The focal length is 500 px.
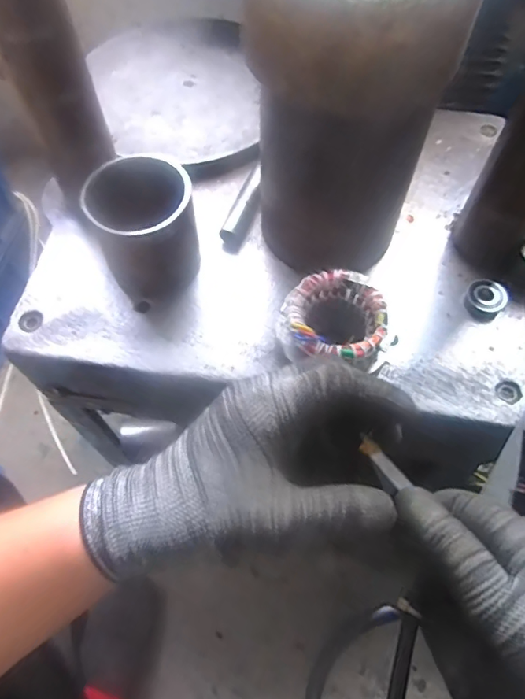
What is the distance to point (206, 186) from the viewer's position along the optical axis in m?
0.512

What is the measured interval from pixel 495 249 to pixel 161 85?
15.59 inches

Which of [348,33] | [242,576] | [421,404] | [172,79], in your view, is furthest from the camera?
[242,576]

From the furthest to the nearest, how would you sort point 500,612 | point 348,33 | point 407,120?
point 407,120 > point 348,33 > point 500,612

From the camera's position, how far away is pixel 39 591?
10.24 inches

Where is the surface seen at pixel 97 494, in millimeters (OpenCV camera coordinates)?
(-87, 76, 266)

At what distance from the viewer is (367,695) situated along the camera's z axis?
0.675 m

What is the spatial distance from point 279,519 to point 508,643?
106 millimetres

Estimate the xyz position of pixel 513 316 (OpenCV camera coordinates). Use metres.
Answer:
(0.221, -0.030, 0.442)

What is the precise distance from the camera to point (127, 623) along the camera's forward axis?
63.8cm

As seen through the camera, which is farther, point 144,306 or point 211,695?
point 211,695

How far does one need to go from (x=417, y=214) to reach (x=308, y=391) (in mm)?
325

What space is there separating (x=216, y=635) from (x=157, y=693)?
0.097 m

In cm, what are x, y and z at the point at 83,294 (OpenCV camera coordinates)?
(-16.6, -5.2, 45.6)

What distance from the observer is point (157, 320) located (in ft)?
1.437

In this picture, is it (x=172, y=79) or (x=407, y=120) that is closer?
(x=407, y=120)

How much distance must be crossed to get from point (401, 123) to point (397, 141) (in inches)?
0.85

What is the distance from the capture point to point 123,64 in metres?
0.570

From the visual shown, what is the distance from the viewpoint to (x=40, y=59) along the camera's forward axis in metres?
0.357

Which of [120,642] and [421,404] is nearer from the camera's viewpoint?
[421,404]

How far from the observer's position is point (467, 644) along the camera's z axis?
24.1 cm

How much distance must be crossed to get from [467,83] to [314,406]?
580 mm

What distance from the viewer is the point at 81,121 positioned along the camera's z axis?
41.3 centimetres
